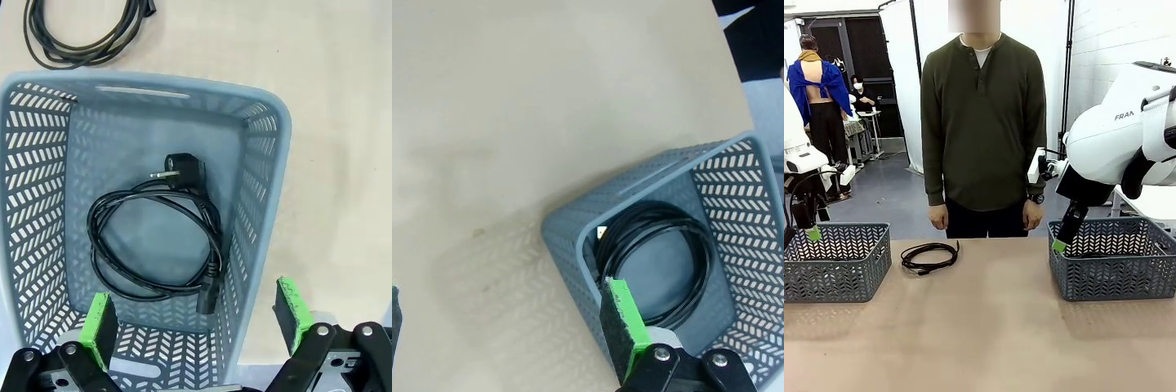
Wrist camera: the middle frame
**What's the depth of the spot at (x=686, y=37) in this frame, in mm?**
362 mm

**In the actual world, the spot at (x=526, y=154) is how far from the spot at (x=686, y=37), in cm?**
21.1 cm

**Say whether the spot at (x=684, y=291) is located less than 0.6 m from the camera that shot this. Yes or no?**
Yes

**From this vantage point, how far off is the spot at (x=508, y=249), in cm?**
37.2 cm

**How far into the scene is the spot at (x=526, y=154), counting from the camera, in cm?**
37.0 cm

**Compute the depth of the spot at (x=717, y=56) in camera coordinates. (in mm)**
361 mm

